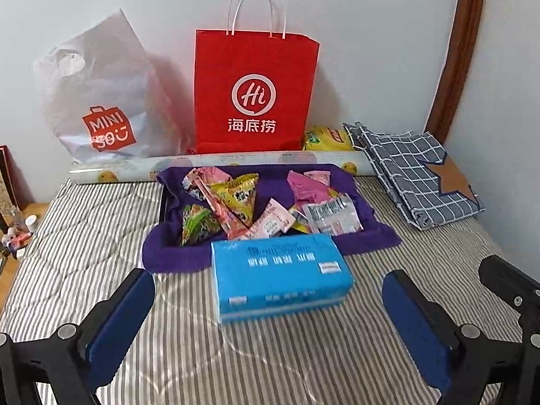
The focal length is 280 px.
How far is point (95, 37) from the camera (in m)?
0.320
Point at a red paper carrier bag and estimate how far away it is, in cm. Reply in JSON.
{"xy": [254, 79], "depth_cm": 49.4}
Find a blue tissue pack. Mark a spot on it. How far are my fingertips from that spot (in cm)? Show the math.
Where the fingertips would meet: pixel (267, 266), depth ≈ 13.1 cm
Blue tissue pack: pixel (294, 273), depth ≈ 29.9 cm
Ahead = object depth − fingertip depth = 29.9 − 13.1 = 16.8 cm
Right of the fingertips ≈ 3.0 cm
Down from the fingertips ≈ 5.4 cm
Straight-line distance = √(ahead² + right² + down²) = √(16.8² + 3.0² + 5.4²) = 17.9 cm
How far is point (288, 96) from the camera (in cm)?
52.3
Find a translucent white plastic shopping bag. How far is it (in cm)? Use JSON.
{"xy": [104, 100], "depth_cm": 40.7}
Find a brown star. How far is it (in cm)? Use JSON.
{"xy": [452, 180], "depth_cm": 57.4}
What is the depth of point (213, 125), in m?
0.540
